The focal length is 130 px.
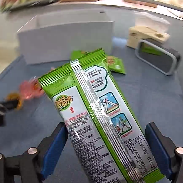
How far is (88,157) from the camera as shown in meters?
0.095

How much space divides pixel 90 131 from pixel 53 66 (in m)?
0.317

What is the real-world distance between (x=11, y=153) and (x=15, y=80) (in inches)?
8.71

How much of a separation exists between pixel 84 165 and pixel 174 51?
1.215 feet

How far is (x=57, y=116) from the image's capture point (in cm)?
25.6

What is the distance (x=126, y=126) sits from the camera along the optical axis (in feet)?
0.339

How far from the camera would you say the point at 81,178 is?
17.2 cm

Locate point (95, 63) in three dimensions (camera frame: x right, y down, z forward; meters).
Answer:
(0.004, -0.028, 0.130)

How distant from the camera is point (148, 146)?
0.094 meters

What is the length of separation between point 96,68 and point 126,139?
0.073 m

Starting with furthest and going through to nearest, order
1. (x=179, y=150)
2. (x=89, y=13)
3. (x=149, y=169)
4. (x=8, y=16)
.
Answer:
(x=8, y=16) → (x=89, y=13) → (x=149, y=169) → (x=179, y=150)

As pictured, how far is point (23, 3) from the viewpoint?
1.843 ft

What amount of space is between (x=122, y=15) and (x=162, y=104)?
475 millimetres

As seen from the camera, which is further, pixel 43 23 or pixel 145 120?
pixel 43 23

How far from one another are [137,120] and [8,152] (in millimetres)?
242

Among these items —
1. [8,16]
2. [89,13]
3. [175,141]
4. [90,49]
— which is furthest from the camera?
[8,16]

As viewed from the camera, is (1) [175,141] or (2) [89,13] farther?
(2) [89,13]

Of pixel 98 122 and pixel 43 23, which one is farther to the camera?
pixel 43 23

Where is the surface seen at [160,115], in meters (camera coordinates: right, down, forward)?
(0.144, 0.051, 0.244)

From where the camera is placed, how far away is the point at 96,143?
0.099 m

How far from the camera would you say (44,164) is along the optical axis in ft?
0.212

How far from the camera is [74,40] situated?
346 millimetres

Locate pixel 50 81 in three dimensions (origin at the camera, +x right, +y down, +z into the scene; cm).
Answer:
(-4.1, -1.0, 12.8)
